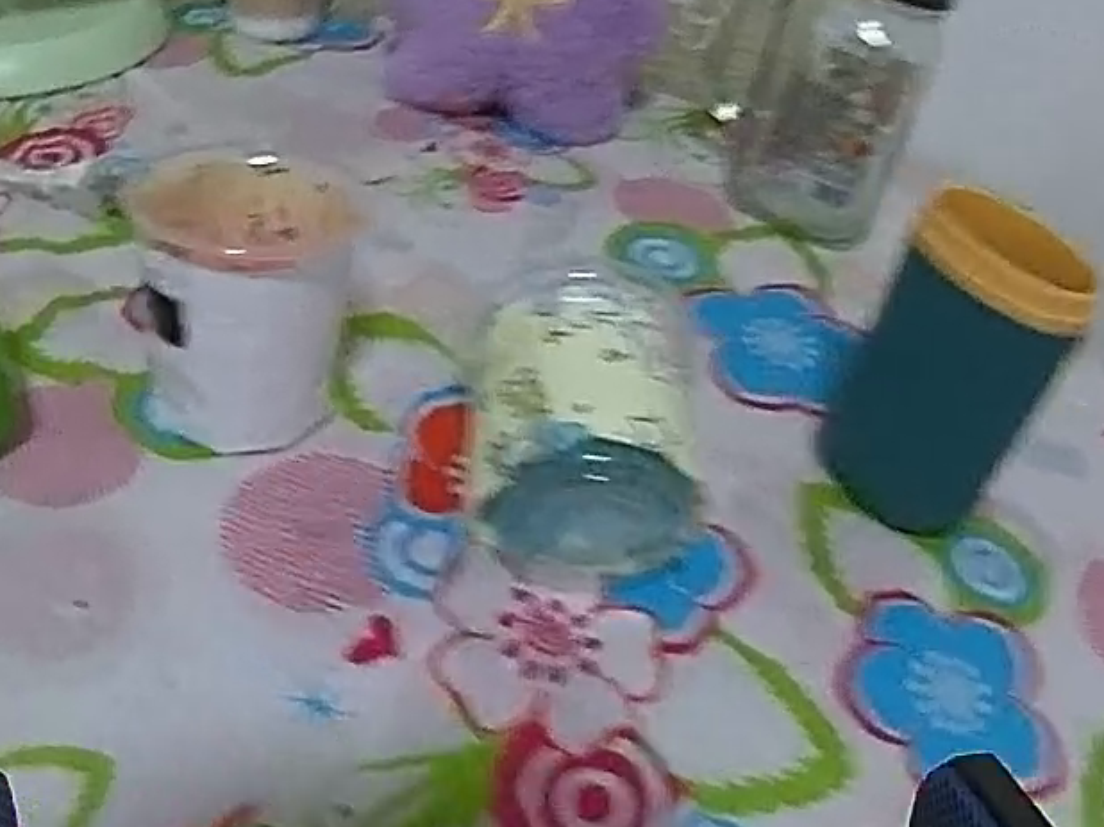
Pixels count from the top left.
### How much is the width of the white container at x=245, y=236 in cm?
6.3 centimetres.

